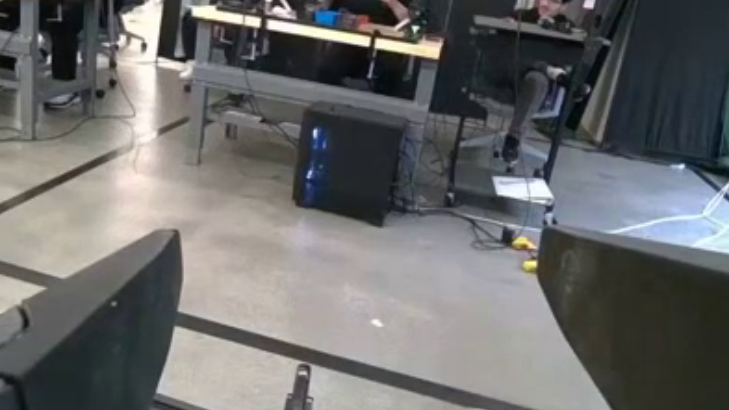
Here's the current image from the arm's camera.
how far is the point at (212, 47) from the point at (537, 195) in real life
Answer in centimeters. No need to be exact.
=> 192 centimeters
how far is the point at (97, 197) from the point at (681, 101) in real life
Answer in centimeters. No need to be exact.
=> 438 centimeters
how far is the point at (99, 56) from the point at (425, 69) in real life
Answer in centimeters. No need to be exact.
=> 230 centimeters
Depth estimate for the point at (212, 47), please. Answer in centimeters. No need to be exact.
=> 314 centimeters
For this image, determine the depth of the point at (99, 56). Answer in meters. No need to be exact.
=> 3.85 meters
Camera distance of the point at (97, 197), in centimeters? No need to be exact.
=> 267 centimeters
